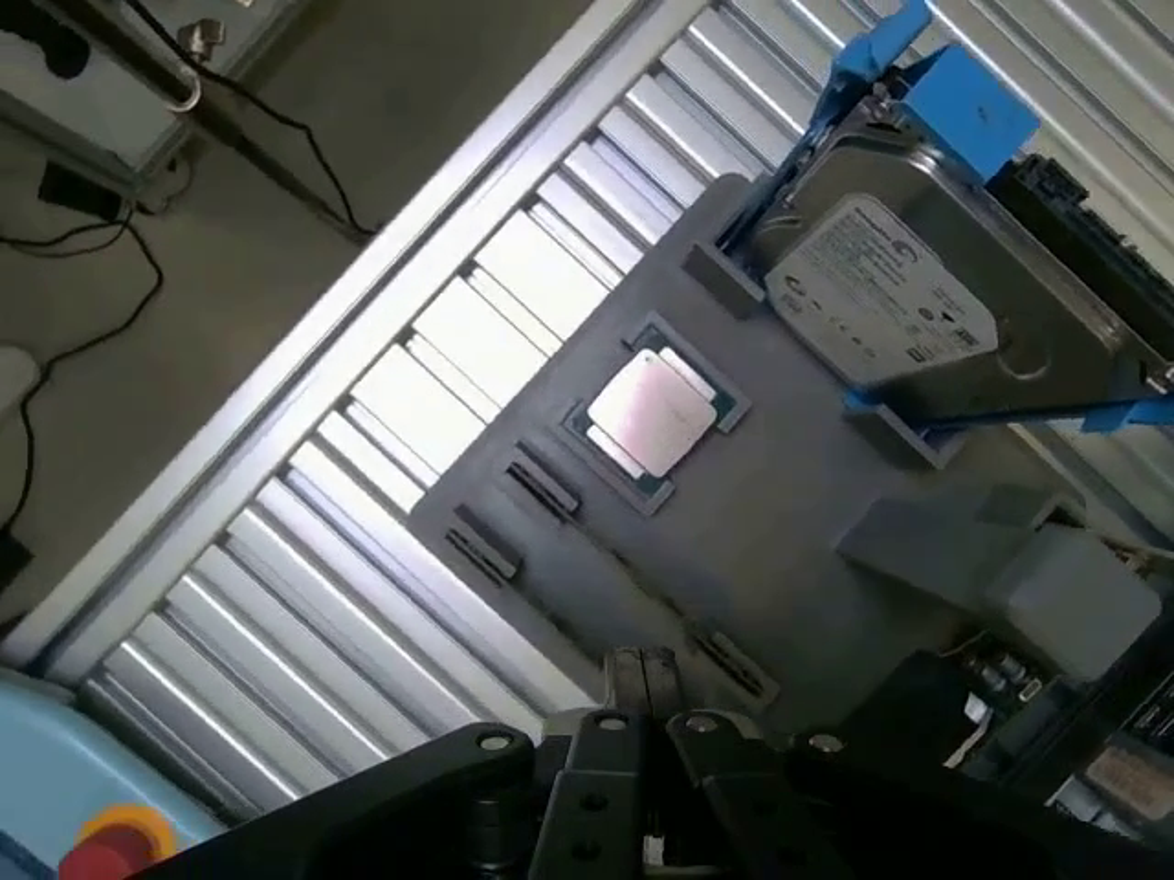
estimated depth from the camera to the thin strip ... 307 millimeters
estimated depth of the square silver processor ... 293 millimeters
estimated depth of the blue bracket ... 153 millimeters
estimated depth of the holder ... 307 millimeters
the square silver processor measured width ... 48 millimeters
